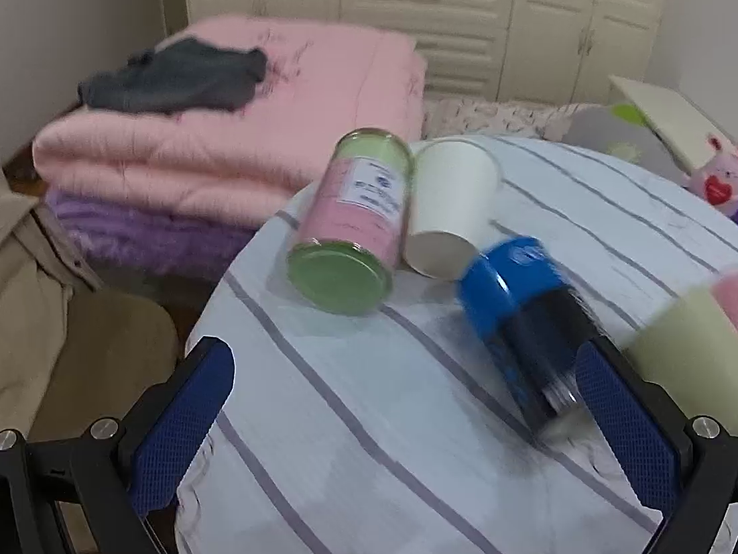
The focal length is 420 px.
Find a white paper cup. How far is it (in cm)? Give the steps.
Position in the image: (457, 177)
Opposite edges: (443, 279), (462, 138)
Apparent size = sqrt((462 - 443)^2 + (279 - 138)^2) = 142 px
Physical size ≈ 10.4 cm
Distance = focal length * physical size / apparent size = 420 * 10.4 / 142 = 30.8 cm
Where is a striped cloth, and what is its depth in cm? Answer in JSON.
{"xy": [368, 495], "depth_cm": 17.0}
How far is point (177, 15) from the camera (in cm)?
277.8
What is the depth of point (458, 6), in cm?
168.5
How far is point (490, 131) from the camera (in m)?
1.381
